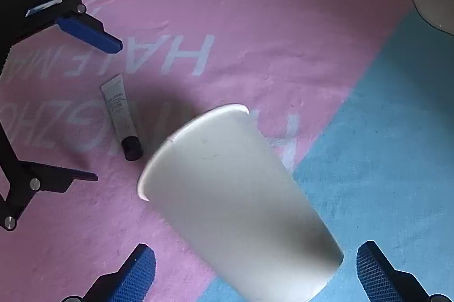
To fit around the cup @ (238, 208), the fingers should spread 56 mm.
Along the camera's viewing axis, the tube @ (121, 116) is 184 mm out.
